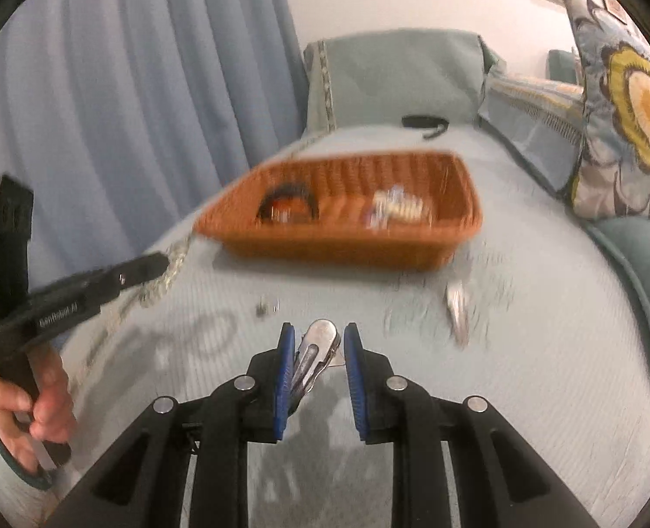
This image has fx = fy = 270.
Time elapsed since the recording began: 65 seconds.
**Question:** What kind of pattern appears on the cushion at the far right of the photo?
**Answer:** A floral pattern

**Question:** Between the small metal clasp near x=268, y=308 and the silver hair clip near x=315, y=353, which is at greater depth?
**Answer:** The small metal clasp is the farther one.

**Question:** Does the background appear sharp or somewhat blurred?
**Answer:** Somewhat blurred

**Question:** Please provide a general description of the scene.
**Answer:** A gripper with two dark jaws holds a shiny metal clip above a pale, fabric-covered surface. Behind it are an orange-brown basket containing a few small items and several cushions, with a draped curtain on the left. A person's hand is partly visible at the left edge.

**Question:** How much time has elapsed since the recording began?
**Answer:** 65 seconds

